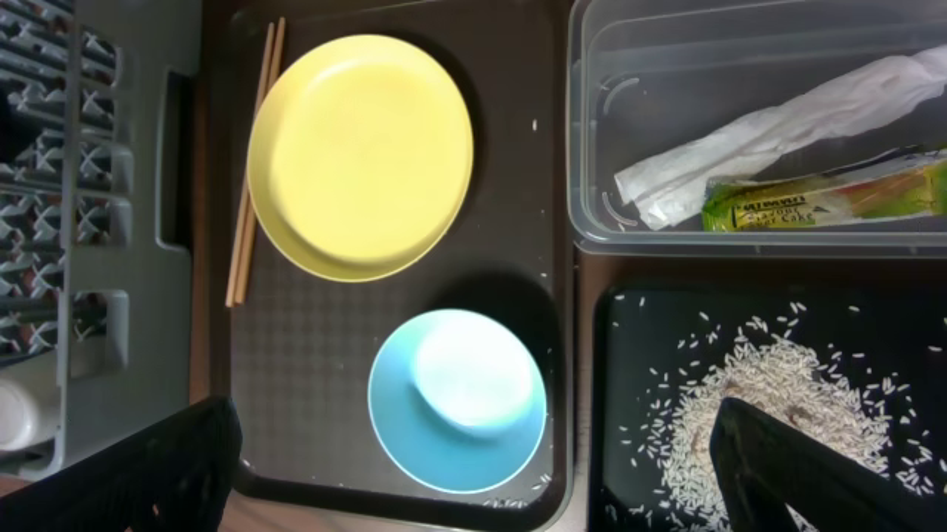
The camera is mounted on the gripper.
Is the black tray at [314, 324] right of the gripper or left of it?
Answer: left
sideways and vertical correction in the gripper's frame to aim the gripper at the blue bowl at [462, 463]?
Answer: left by 0.6 cm, down by 19.3 cm
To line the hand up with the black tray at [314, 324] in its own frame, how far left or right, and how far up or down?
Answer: left by 12.8 cm, down by 13.5 cm
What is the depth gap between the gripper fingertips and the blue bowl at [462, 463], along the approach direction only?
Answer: 17.3 cm
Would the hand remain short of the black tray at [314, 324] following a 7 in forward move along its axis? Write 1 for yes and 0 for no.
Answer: 1
